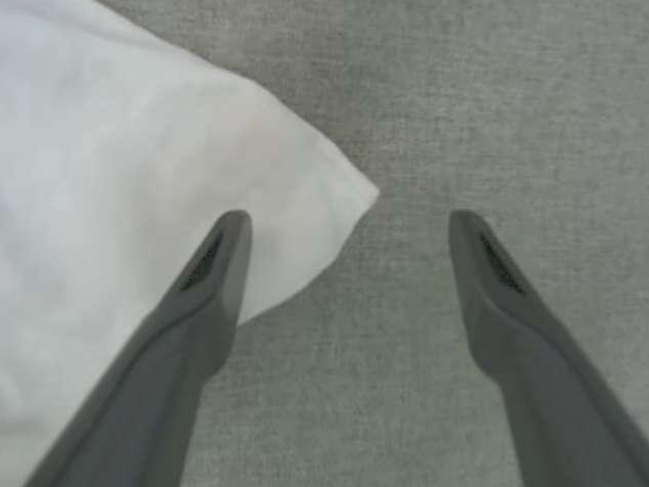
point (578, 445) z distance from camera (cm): 6.4
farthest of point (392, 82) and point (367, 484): point (367, 484)
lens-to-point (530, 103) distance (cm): 13.3
